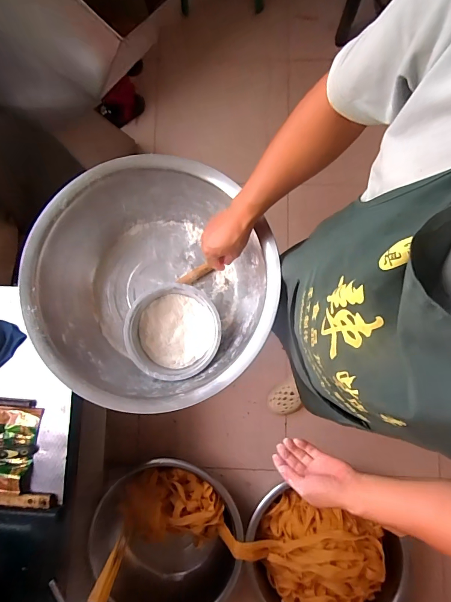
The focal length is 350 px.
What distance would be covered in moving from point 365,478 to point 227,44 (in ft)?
5.431

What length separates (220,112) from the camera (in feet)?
5.062

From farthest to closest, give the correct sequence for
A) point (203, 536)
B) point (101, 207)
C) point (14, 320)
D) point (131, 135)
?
point (131, 135) → point (203, 536) → point (14, 320) → point (101, 207)

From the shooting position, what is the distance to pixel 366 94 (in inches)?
13.23

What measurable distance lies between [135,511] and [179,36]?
183.0 centimetres

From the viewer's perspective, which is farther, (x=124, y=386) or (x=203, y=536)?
(x=203, y=536)

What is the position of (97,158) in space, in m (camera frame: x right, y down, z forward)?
(-0.507, -0.561, 1.386)

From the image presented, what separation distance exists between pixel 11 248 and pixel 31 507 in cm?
104.0

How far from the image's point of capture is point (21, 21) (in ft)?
1.824

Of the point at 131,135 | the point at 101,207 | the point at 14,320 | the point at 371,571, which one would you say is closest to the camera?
the point at 101,207

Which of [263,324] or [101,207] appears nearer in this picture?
[263,324]

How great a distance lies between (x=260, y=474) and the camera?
132.1 centimetres

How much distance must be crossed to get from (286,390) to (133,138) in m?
1.238

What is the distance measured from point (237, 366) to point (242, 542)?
91.1 centimetres

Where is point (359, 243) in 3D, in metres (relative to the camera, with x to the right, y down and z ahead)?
(0.130, -0.056, 0.345)

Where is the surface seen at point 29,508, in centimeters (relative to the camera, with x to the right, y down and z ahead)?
(-49.3, 52.1, 86.6)

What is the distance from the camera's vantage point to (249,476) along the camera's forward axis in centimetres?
132.1

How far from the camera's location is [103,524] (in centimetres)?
112.8

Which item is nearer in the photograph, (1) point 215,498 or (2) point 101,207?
(2) point 101,207

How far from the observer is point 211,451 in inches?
53.09

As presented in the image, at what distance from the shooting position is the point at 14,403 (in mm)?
928

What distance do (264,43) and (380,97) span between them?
57.38 inches

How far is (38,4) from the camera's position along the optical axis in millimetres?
538
